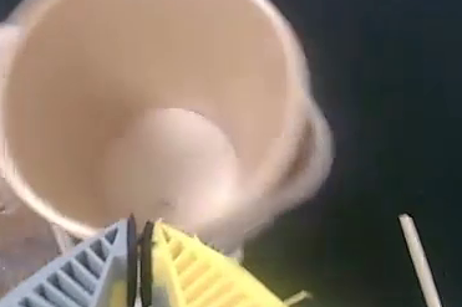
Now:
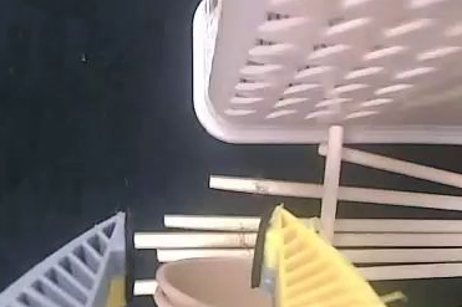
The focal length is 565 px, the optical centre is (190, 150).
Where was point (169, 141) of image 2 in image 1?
out of view
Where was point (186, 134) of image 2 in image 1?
out of view
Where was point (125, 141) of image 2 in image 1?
out of view
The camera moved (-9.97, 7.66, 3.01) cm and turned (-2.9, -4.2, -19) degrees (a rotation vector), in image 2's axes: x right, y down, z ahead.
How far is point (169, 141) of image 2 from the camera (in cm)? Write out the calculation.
In image 1: out of view, so can't triangulate
Depth ≈ 24.9 cm
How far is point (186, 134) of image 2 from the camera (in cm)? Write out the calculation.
In image 1: out of view, so can't triangulate
Depth ≈ 25.0 cm
